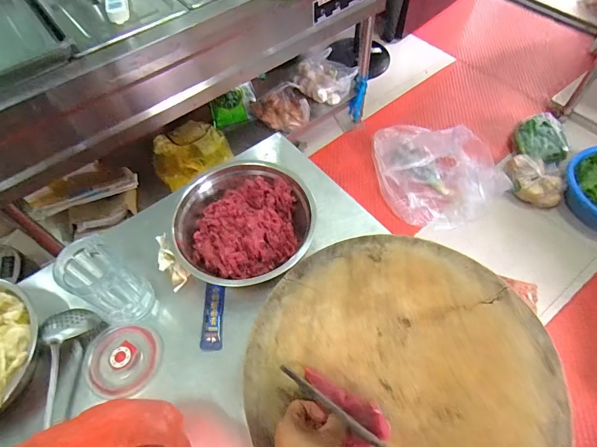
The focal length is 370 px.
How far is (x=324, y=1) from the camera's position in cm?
120.5

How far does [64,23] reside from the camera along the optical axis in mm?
999

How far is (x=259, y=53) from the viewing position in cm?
159.0

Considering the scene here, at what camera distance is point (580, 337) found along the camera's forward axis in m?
1.21

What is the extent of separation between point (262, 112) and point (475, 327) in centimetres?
128.2

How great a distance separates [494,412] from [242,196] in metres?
0.46

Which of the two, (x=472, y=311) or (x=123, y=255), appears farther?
(x=123, y=255)

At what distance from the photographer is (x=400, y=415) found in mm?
444

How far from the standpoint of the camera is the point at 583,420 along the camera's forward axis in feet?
3.74

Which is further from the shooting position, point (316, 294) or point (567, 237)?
point (567, 237)

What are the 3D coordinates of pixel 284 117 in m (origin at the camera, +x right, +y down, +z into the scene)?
(-0.059, -0.436, 1.529)

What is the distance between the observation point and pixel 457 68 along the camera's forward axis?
6.602ft

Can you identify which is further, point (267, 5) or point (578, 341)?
point (267, 5)

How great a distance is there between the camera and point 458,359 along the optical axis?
47.0cm

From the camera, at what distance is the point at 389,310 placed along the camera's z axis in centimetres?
50.7

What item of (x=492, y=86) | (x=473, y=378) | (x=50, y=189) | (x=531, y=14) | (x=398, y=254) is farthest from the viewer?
(x=531, y=14)

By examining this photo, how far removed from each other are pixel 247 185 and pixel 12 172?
81.4 cm

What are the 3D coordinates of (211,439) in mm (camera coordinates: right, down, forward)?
(-110, 274, 469)

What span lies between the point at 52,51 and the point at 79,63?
83 mm

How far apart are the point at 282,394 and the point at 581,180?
5.194ft

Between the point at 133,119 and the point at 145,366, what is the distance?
1.11 m

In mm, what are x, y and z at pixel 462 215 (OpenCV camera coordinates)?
(657, -34, 1489)

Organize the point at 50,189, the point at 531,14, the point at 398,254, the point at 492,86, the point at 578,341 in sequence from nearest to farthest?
the point at 398,254
the point at 578,341
the point at 50,189
the point at 492,86
the point at 531,14
